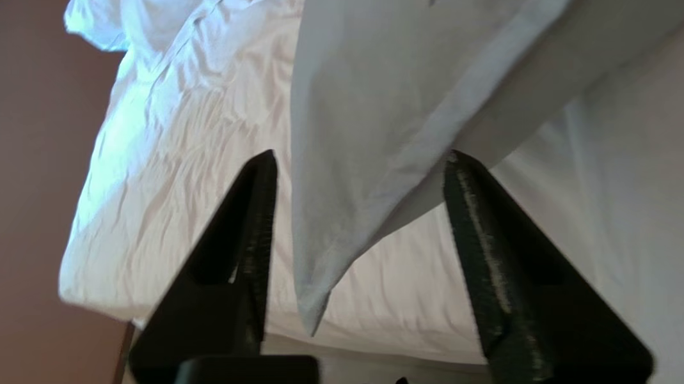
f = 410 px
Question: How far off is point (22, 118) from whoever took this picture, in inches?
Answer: 78.5 in

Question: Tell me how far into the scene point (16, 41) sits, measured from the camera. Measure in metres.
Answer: 2.029 m

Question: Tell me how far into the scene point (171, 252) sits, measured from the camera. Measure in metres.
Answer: 0.720 m

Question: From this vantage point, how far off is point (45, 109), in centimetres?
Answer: 207.3 cm

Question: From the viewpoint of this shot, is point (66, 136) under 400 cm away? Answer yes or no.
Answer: yes

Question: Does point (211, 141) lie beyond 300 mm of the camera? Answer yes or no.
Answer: yes

